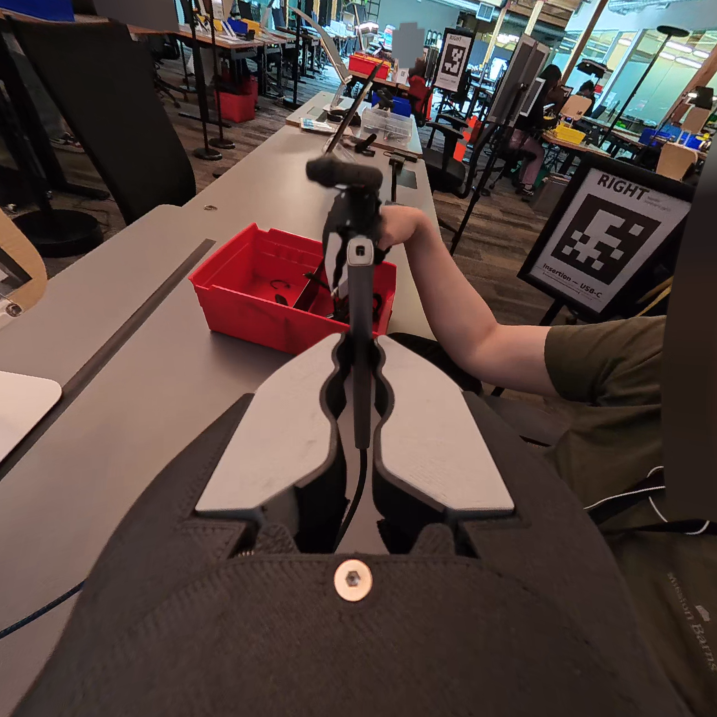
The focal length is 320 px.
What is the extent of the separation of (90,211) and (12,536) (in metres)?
2.39

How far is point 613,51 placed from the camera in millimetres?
4843

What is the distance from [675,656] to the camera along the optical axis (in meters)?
0.27

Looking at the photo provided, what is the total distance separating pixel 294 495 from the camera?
0.220 ft

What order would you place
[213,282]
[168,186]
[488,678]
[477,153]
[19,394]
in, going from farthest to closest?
[477,153], [168,186], [213,282], [19,394], [488,678]

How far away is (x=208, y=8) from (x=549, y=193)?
366.9 centimetres

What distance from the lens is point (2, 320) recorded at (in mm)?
297

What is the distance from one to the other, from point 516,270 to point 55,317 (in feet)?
9.28

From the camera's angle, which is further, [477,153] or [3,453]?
[477,153]

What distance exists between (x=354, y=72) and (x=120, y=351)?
3.99 meters

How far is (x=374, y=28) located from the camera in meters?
4.29

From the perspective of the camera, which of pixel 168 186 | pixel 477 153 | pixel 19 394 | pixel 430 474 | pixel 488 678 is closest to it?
pixel 488 678

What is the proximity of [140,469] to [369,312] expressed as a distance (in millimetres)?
376

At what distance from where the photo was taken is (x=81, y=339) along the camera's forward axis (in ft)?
1.53

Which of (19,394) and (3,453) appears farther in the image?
(19,394)

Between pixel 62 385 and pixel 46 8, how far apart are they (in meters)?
2.19

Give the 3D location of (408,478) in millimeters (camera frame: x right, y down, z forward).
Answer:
(11, 26, 69)

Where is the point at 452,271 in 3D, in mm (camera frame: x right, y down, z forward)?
(154, -141, 507)

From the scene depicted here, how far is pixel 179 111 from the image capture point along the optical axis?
145.99 inches

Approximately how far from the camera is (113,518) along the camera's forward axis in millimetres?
323

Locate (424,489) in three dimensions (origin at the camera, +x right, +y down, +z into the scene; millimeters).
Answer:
(14, 28, 67)

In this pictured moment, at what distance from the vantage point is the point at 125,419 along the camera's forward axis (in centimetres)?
39.6

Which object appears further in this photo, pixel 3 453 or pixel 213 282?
pixel 213 282
